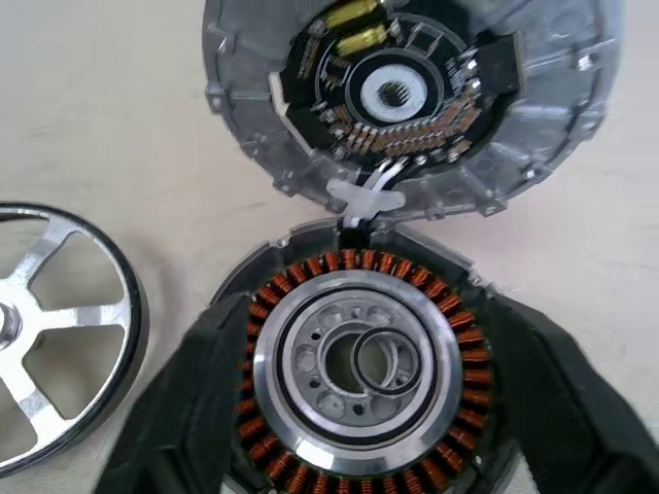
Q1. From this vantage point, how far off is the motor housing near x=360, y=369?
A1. Maybe 0.109 metres.

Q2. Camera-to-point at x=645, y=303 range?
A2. The depth is 0.146 metres.

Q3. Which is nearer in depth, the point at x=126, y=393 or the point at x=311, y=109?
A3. Pretty sure it's the point at x=311, y=109.

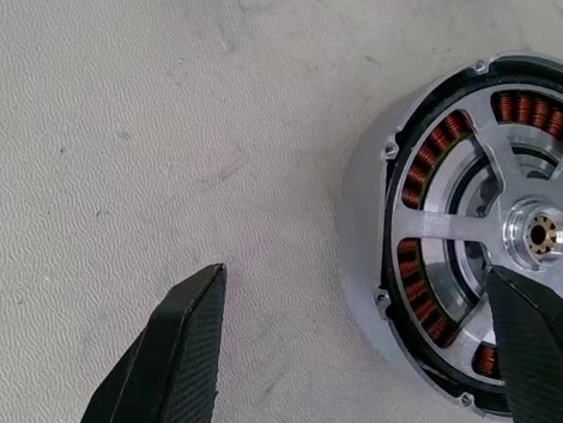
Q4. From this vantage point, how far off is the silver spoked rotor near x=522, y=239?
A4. Maybe 0.109 metres.

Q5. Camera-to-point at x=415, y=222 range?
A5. The depth is 0.107 metres.

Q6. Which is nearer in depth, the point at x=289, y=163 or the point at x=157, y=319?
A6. Pretty sure it's the point at x=157, y=319.

